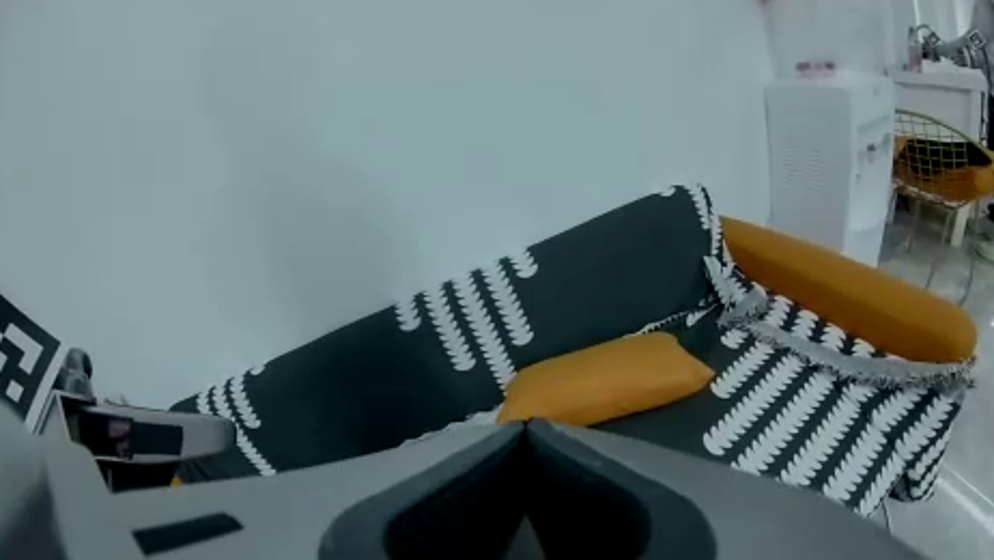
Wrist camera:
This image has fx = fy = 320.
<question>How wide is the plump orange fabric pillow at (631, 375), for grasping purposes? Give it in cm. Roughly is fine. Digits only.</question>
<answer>12</answer>
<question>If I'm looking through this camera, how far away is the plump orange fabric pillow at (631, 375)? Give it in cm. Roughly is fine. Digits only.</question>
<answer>50</answer>
